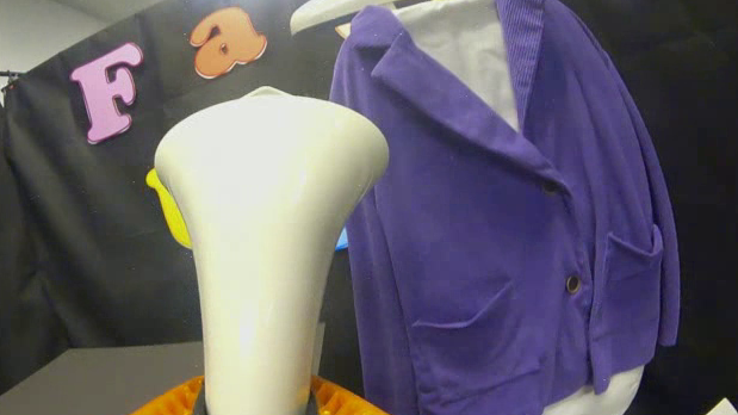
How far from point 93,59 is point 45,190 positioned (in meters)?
0.495

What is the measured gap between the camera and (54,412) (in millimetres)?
335

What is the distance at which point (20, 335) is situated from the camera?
2.340ft

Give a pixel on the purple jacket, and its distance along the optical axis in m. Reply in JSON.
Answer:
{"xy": [502, 242], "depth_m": 0.406}

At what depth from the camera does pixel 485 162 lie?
0.396 meters

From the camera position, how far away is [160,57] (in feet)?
3.020

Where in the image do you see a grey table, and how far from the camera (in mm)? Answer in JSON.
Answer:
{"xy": [97, 391], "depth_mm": 399}

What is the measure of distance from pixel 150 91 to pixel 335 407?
3.599 ft

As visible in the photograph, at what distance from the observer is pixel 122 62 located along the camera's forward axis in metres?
0.897

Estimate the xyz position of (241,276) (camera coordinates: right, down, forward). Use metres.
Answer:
(-0.038, 0.024, 0.112)

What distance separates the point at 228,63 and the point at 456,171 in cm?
81.3

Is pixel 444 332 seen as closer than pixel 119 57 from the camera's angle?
Yes

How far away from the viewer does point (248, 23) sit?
0.938 m

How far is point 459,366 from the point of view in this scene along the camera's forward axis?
0.416 meters

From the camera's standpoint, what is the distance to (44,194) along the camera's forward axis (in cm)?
84.8

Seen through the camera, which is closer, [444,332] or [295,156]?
[295,156]

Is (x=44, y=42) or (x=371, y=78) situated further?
(x=44, y=42)

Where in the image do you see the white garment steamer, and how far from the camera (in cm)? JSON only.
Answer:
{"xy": [258, 242], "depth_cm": 11.4}

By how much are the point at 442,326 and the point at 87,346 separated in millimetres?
1094

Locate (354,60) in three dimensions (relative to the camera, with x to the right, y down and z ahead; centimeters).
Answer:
(-0.7, -18.5, 40.7)

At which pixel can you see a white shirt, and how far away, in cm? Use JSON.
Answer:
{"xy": [472, 45], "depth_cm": 40.0}
